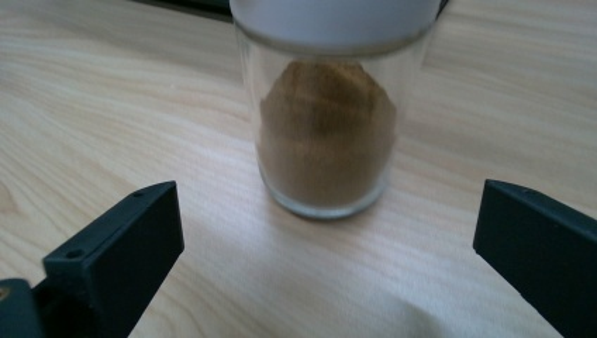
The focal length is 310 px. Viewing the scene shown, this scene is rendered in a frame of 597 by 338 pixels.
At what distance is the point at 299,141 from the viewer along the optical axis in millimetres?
66

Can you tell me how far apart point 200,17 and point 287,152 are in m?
0.149

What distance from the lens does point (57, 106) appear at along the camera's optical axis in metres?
0.123

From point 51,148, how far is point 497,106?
0.167 meters

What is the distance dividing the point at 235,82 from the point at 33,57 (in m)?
0.105

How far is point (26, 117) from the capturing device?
0.387 feet

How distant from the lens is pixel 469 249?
80 mm

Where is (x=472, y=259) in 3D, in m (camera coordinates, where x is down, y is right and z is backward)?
(0.023, 0.045, -0.078)

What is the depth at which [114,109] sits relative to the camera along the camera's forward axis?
4.76 inches

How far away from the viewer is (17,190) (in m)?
0.094

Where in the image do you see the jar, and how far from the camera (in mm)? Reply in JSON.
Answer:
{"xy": [324, 134], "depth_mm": 65}

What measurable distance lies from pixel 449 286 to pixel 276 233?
0.148 ft

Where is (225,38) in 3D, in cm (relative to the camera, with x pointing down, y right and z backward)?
(-6.8, -3.8, -16.0)

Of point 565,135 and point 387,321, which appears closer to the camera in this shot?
point 387,321

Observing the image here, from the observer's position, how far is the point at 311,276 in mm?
76

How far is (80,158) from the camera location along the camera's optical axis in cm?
10.3

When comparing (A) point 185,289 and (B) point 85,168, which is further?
(B) point 85,168

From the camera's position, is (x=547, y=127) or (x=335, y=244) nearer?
(x=335, y=244)
